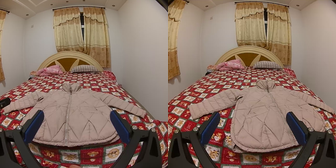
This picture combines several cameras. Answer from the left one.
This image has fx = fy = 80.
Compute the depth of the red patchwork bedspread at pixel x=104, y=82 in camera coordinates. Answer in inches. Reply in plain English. Relative to the camera, the red patchwork bedspread at pixel x=104, y=82 sits at a depth of 41.0 in.
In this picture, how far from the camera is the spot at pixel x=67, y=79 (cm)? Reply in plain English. The range from the camera to the spot at pixel x=67, y=79 is 119.2 cm.
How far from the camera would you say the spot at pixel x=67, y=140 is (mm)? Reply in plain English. The distance from the camera to the spot at pixel x=67, y=140 is 238 mm.
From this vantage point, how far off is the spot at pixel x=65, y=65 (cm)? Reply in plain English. The camera sees the spot at pixel x=65, y=65 at a depth of 193.7 cm.
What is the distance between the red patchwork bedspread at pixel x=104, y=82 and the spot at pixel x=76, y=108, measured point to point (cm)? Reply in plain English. A string stretched from the red patchwork bedspread at pixel x=104, y=82 to the spot at pixel x=76, y=108 would measure 70.3 cm.
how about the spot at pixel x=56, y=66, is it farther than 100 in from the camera nope
